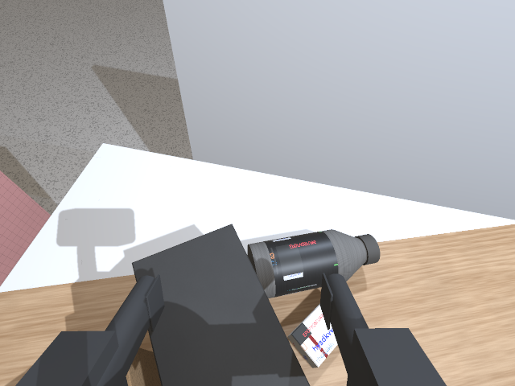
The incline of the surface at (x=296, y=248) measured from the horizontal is 11°.
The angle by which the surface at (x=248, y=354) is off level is 0°.
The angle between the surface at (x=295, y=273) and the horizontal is 35°.
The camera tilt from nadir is 34°.
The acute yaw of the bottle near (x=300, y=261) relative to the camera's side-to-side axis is 13°.
